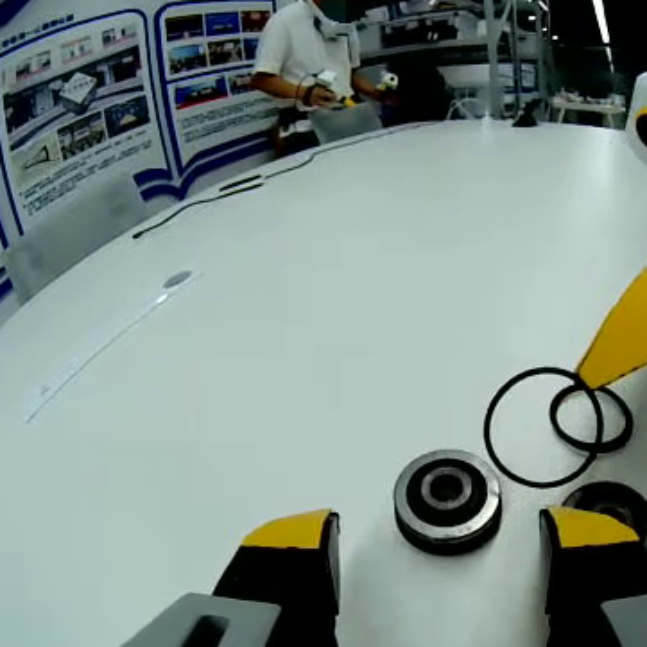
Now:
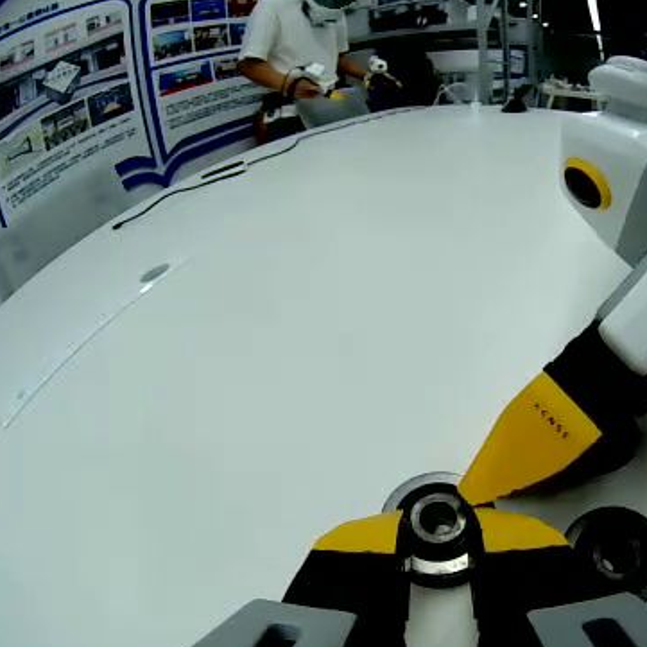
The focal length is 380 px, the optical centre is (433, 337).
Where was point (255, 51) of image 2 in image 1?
[268, 65]
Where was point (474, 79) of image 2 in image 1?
[485, 94]
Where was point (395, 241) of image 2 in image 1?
[409, 248]
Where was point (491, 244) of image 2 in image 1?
[500, 251]
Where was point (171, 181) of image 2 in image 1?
[188, 193]
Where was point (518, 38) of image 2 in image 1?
[528, 52]
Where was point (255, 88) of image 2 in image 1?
[269, 102]
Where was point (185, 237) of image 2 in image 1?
[206, 245]
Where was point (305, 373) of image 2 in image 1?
[325, 366]
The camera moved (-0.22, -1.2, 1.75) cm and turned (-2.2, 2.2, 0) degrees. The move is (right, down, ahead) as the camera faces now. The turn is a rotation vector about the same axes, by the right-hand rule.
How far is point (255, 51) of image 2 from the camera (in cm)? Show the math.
Match in image 1: (268, 65)
Lens distortion: too large to triangulate
Estimated depth ≈ 100.1 cm
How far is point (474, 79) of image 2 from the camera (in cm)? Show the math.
Match in image 1: (485, 94)
Lens distortion: too large to triangulate
Estimated depth ≈ 224.2 cm
